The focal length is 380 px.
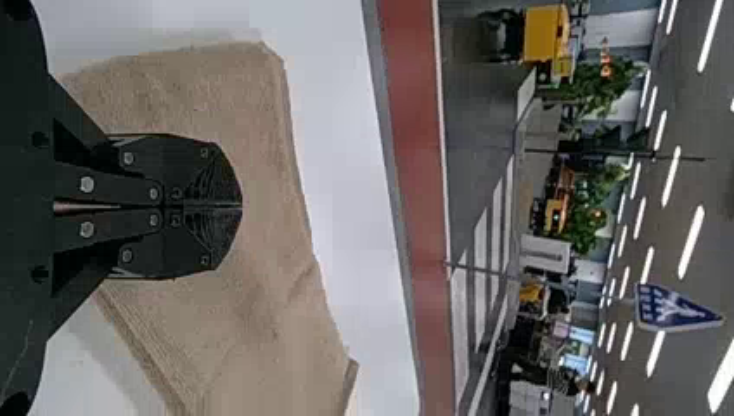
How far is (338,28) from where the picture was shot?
0.391 m

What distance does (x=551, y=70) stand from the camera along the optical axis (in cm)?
780.6

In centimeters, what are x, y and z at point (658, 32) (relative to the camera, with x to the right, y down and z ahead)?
(861.0, -515.1, 1096.2)

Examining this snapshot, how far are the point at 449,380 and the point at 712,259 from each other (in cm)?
377.8

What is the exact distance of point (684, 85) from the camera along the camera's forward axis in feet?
24.118

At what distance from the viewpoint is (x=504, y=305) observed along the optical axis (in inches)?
289.20

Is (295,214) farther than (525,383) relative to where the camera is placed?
No

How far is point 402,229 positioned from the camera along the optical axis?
261.4 cm

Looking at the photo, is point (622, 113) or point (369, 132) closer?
point (369, 132)

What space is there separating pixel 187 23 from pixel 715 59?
8.179 m

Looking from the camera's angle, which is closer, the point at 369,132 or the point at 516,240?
the point at 369,132

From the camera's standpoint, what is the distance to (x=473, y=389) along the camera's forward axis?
223.62 inches

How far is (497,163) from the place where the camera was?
5.353m

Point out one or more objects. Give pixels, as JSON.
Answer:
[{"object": "towel", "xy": [251, 319]}]

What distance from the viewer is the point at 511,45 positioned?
168.31 inches

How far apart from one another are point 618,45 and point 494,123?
36.904ft

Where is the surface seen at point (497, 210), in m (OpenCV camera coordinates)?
(1.966, 0.063, 5.645)

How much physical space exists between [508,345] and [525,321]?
0.808 m
